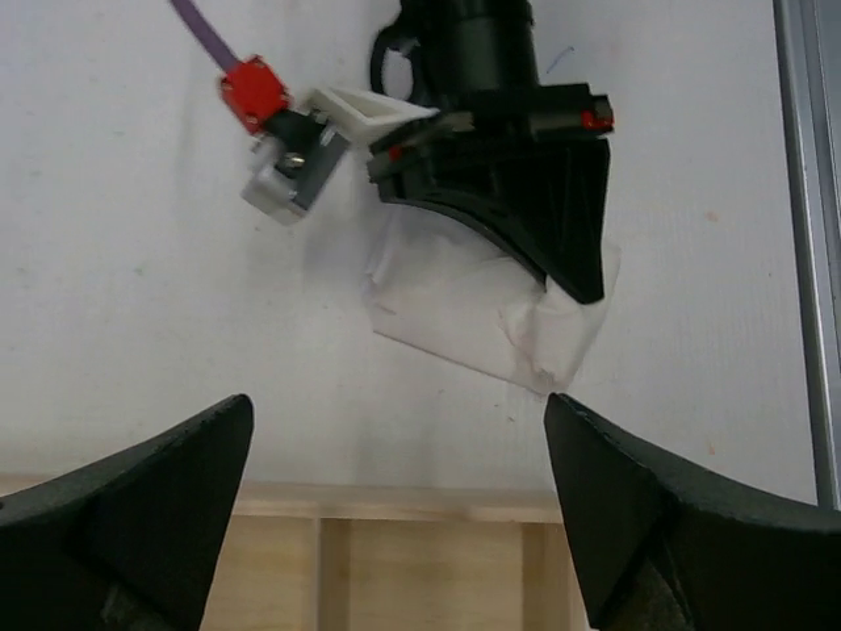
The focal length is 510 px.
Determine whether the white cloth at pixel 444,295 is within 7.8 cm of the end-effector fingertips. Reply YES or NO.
NO
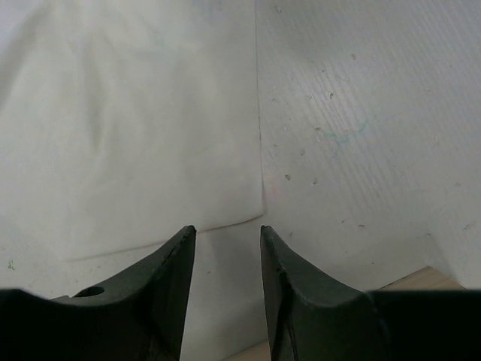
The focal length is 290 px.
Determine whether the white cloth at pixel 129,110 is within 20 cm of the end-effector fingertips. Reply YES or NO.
YES
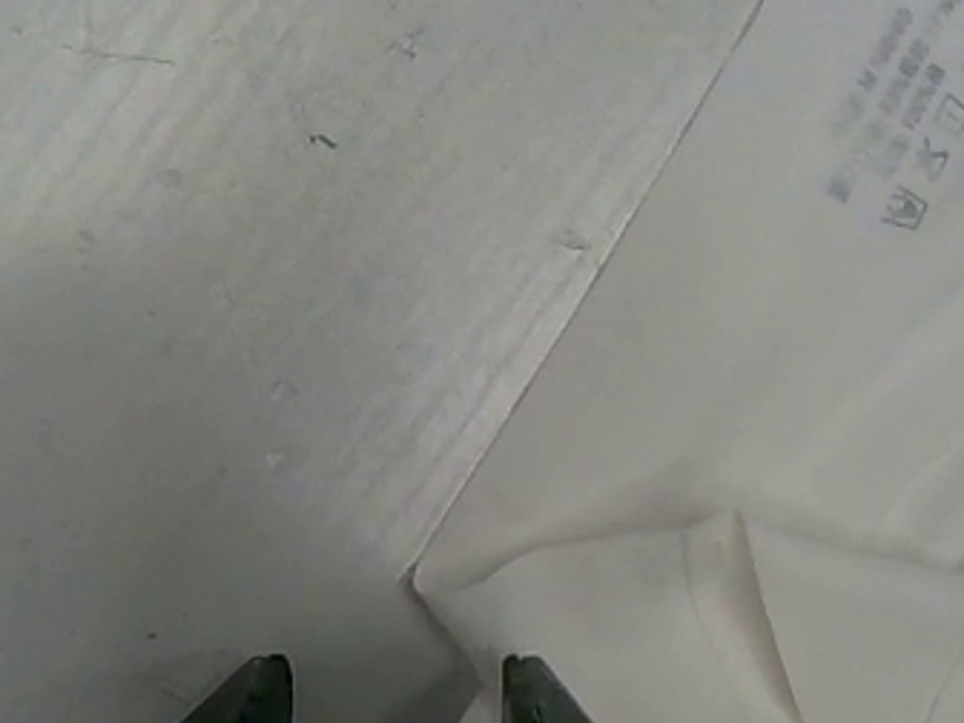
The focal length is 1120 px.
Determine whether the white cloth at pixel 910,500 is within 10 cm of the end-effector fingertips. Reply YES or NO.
YES
